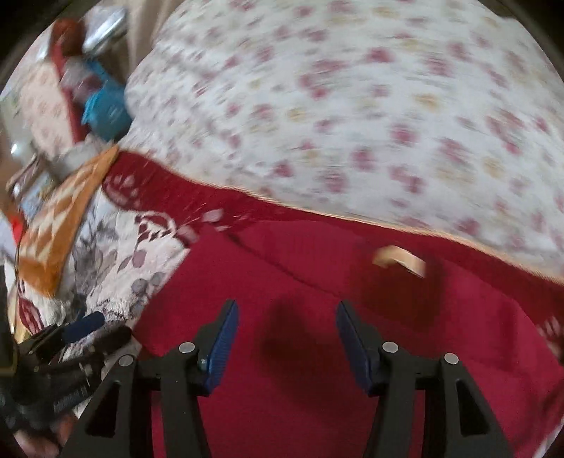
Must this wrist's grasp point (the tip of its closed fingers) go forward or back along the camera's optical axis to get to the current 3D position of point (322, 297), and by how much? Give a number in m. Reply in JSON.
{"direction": "forward", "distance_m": 0.053}

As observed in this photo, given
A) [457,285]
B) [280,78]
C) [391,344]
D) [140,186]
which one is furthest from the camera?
[140,186]

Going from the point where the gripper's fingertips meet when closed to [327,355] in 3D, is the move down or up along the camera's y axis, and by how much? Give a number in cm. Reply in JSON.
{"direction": "down", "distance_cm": 4.4}

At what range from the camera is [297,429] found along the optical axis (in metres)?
0.11

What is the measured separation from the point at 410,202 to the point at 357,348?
21.1 centimetres

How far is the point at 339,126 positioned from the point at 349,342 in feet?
0.78

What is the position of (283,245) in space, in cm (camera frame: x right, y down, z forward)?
(-0.1, -0.4, 21.9)

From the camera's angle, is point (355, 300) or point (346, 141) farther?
point (346, 141)

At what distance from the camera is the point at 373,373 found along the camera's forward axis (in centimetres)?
6.4

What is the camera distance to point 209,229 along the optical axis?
0.790 ft

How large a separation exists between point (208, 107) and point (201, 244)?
26.9cm

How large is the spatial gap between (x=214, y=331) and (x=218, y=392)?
89 mm

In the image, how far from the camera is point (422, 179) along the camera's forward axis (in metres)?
0.20

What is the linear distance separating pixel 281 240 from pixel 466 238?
229 mm

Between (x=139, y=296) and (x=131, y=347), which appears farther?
(x=139, y=296)

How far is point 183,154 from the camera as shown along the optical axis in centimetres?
37.4

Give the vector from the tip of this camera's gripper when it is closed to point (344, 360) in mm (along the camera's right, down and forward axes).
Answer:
(44, 46, 15)

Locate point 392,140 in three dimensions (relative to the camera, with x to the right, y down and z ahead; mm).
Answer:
(123, -124, 202)

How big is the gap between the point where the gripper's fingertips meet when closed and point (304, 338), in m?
0.05

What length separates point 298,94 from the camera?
0.774ft

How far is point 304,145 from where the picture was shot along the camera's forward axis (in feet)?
0.85

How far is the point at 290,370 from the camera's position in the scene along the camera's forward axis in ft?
0.47

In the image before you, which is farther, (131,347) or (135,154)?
(135,154)

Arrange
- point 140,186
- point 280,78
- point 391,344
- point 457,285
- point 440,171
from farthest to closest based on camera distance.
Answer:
point 140,186 → point 280,78 → point 440,171 → point 457,285 → point 391,344

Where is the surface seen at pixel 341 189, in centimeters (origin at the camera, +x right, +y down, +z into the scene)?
(7.3, -7.6, 26.1)

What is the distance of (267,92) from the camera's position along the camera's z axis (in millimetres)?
258

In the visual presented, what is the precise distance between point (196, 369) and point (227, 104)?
0.37 m
